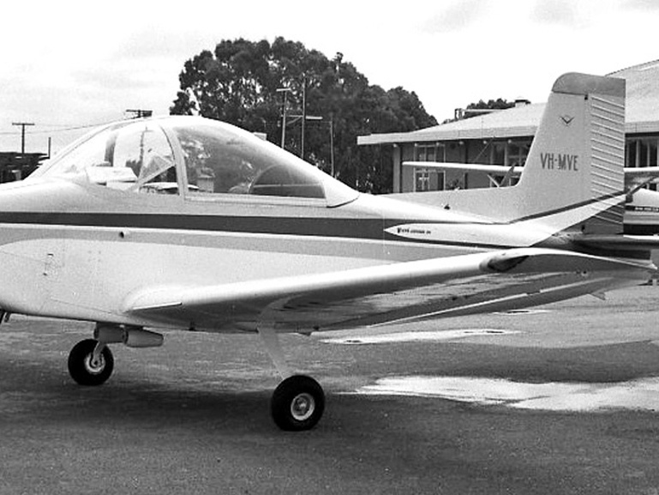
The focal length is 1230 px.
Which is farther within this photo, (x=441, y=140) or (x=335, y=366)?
(x=441, y=140)

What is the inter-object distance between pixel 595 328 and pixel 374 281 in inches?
324

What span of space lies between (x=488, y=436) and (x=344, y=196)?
223cm

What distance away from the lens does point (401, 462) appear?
7.38m

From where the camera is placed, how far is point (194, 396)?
32.2 feet

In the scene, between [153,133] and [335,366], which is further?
[335,366]

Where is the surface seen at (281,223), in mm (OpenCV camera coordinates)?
(-357, -178, 9103)

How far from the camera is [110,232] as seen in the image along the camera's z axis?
28.4ft

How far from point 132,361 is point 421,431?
4.12 meters

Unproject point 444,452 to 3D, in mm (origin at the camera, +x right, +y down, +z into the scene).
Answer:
(723, 1290, 7709)

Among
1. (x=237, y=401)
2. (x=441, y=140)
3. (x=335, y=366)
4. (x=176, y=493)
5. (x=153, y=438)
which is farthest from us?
(x=441, y=140)

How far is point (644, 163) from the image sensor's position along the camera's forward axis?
53458 mm

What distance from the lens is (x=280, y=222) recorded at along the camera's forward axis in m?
9.10

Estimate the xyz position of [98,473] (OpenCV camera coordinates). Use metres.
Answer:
(-1.30, 1.27, 6.90)

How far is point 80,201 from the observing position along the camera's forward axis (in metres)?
8.68

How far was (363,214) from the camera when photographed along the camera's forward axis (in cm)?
939

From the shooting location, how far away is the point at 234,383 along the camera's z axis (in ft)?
34.6

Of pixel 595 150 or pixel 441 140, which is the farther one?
pixel 441 140

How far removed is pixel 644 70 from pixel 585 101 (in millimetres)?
63557

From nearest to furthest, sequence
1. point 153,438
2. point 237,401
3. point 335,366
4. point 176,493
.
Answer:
point 176,493 < point 153,438 < point 237,401 < point 335,366

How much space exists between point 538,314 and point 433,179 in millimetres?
43771

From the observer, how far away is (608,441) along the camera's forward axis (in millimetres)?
8194

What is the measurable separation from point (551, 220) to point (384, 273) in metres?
2.95
